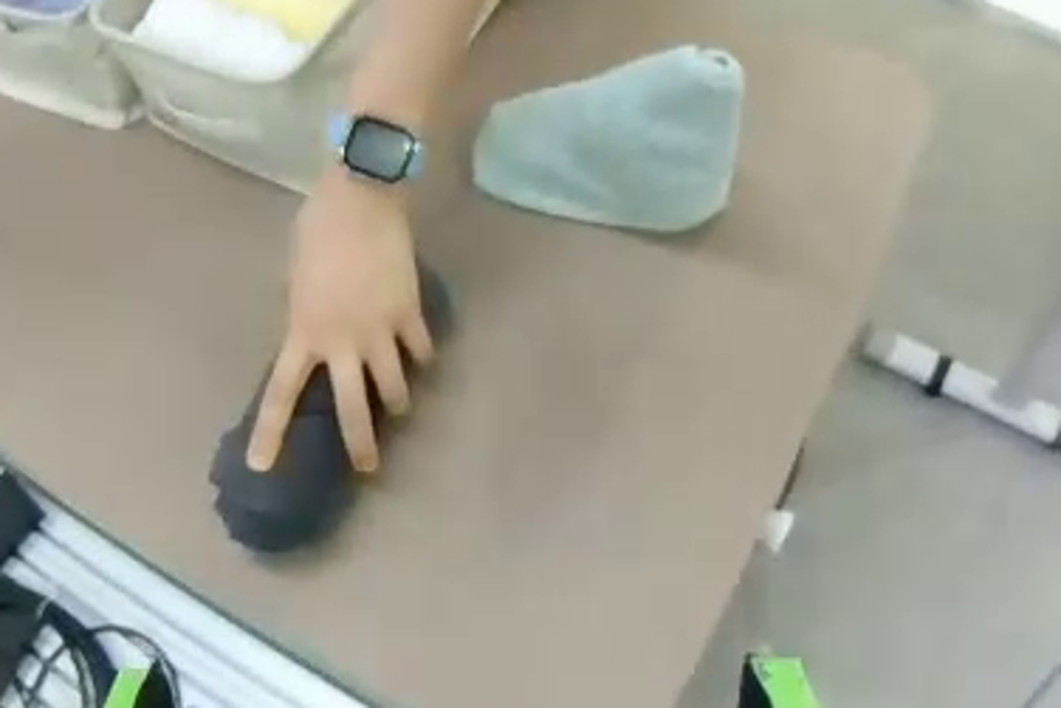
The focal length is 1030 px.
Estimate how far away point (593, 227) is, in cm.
71.7
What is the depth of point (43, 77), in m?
0.843
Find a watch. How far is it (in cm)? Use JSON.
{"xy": [376, 148], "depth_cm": 59.0}
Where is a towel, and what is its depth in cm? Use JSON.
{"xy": [633, 145], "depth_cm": 60.6}
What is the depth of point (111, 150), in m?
0.827
